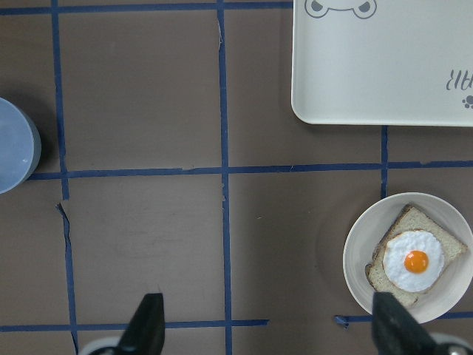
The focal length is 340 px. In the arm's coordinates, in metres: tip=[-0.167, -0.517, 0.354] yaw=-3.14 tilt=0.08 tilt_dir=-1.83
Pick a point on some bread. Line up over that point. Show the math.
Bread: at (411, 218)
Spot straight below the gripper: (243, 209)
Error right in the picture ≈ 0.245 m
Error up in the picture ≈ -0.016 m
Picture right, in the arm's axes = (cos(yaw), sin(yaw)) = (cos(-3.14), sin(-3.14)) = (-1.000, -0.002)
Picture up, in the arm's axes = (-sin(yaw), cos(yaw)) = (0.002, -1.000)
Move = error right × picture right + error up × picture up = 0.245 × (-1.000, -0.002) + (-0.016) × (0.002, -1.000) = (-0.245, 0.016) m
Target = tip + move = (-0.167, -0.517) + (-0.245, 0.016) = (-0.412, -0.501) m
Length of the move = √((-0.245)² + 0.016²) = 0.246 m
Lined up before moving (within 0.02 m)? 0.246 ≥ 0.02, so no
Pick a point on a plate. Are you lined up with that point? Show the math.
Plate: at (370, 227)
Spot straight below the gripper: (243, 209)
Error right in the picture ≈ 0.191 m
Error up in the picture ≈ -0.031 m
Picture right, in the arm's axes = (cos(yaw), sin(yaw)) = (cos(-3.14), sin(-3.14)) = (-1.000, -0.002)
Picture up, in the arm's axes = (-sin(yaw), cos(yaw)) = (0.002, -1.000)
Move = error right × picture right + error up × picture up = 0.191 × (-1.000, -0.002) + (-0.031) × (0.002, -1.000) = (-0.191, 0.031) m
Target = tip + move = (-0.167, -0.517) + (-0.191, 0.031) = (-0.358, -0.486) m
Length of the move = √((-0.191)² + 0.031²) = 0.193 m
Lined up (within 0.02 m)? 0.193 ≥ 0.02, so no
